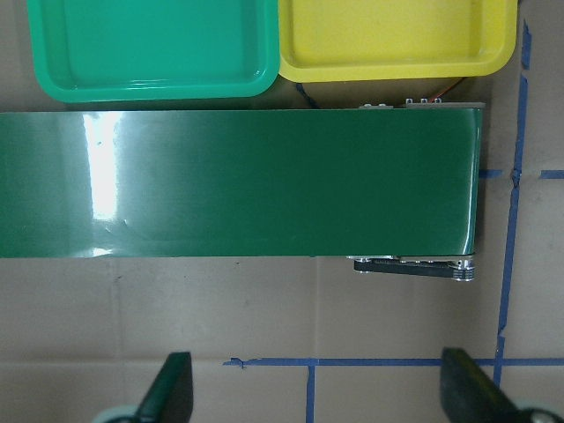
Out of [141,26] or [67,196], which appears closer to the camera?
[67,196]

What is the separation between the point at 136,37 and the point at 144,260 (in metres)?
0.26

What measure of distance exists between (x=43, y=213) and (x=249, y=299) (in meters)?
0.25

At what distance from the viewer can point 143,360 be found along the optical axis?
20.51 inches

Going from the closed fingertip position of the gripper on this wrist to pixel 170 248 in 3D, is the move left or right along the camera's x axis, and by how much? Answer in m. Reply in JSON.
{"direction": "left", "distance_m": 0.132}

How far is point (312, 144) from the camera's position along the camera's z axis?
0.41m

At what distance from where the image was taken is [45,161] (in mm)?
407

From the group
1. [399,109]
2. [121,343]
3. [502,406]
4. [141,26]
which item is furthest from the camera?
[121,343]

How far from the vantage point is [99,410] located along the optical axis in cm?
53.3

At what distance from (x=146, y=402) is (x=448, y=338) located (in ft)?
1.59

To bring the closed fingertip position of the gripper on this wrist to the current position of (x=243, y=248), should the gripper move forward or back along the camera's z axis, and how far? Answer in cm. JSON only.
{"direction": "forward", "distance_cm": 26.1}

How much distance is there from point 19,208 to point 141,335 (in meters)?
0.21

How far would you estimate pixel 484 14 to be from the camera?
1.466ft

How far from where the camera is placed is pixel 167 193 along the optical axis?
41.3cm

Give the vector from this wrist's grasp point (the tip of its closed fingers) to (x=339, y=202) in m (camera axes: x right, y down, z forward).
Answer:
(0.042, -0.067, 0.254)

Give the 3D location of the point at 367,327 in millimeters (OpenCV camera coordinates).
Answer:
(101, 150, 514)

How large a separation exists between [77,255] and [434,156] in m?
0.38

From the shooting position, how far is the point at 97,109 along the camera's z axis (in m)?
0.46

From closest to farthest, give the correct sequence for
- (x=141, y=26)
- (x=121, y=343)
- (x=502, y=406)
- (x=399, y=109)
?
(x=502, y=406) → (x=399, y=109) → (x=141, y=26) → (x=121, y=343)

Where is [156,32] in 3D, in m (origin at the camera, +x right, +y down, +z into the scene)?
(-0.146, -0.198, 0.455)

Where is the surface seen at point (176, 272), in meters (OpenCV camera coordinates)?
(-0.136, 0.079, 0.502)

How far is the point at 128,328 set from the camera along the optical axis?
0.51 meters

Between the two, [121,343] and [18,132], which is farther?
[121,343]

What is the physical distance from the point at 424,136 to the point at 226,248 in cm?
23.0

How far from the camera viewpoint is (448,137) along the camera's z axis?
0.40 m

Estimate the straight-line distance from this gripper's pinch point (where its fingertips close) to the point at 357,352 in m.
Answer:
0.39

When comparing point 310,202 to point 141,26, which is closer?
point 310,202
